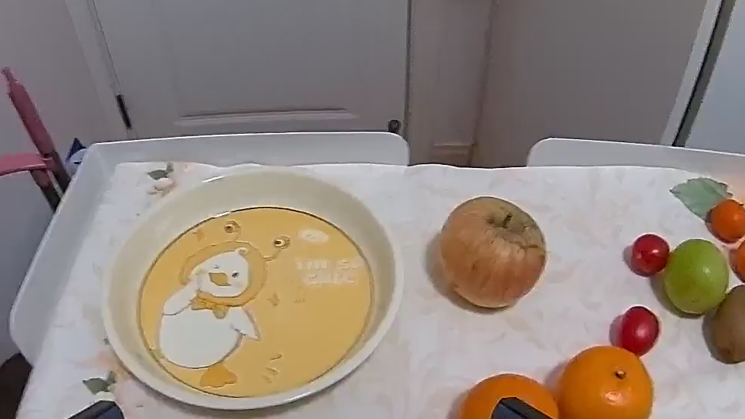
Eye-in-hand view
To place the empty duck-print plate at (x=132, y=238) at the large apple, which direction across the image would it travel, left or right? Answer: right
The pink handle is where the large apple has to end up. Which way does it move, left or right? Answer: left
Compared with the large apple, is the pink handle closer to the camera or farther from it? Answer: farther
